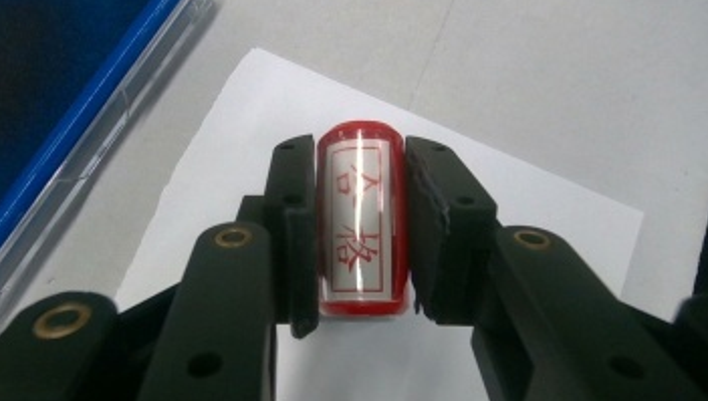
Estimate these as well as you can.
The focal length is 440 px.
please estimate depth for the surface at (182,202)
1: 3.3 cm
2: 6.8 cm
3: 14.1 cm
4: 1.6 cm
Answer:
3
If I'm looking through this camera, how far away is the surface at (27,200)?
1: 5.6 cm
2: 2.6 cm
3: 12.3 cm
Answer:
3
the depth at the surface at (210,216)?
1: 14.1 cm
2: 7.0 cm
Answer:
1
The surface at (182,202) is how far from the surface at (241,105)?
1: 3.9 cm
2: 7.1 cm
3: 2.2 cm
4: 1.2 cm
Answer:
1
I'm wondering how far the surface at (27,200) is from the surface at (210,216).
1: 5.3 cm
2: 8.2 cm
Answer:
1
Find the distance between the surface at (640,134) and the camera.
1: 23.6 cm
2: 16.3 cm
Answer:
2
